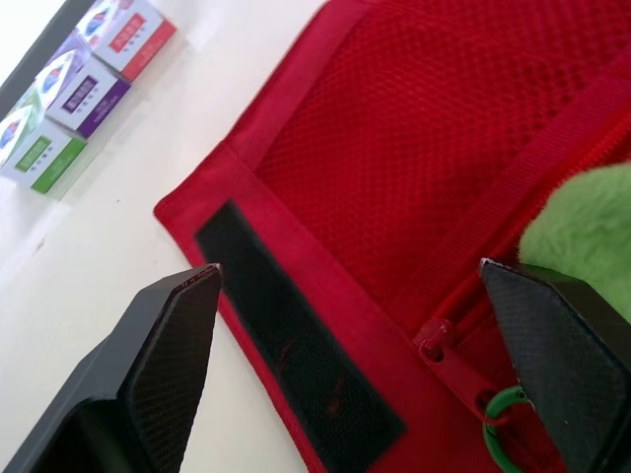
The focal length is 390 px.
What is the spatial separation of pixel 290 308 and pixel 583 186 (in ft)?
0.310

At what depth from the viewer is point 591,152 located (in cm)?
9.8

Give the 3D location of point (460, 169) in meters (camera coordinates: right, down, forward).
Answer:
(0.043, -0.021, 0.116)

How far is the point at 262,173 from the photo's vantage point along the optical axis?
17.3cm

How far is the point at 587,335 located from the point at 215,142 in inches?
7.51

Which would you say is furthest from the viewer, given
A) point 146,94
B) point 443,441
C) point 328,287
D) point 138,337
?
point 146,94

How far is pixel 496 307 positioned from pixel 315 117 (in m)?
0.106

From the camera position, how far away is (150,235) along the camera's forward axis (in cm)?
20.5

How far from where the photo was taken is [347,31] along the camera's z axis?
0.526 feet

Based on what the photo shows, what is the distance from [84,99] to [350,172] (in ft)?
0.882

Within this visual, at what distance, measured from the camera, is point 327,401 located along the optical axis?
0.117 meters

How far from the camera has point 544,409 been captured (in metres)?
0.072

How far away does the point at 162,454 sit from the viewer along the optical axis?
0.209 ft

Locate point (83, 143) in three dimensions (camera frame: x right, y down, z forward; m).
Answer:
(-0.194, -0.078, 0.312)

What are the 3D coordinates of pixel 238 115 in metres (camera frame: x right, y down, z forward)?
(-0.044, -0.067, 0.208)

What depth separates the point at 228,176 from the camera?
0.186 m

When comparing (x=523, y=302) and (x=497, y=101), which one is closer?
(x=523, y=302)

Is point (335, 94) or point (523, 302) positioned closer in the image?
point (523, 302)

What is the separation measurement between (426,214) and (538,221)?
0.033 meters

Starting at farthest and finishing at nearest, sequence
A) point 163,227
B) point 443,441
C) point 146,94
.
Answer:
point 146,94 → point 163,227 → point 443,441

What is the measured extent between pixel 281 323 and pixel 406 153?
7.3 centimetres

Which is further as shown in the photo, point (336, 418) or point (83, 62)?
point (83, 62)

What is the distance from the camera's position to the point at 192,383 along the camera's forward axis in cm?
7.9
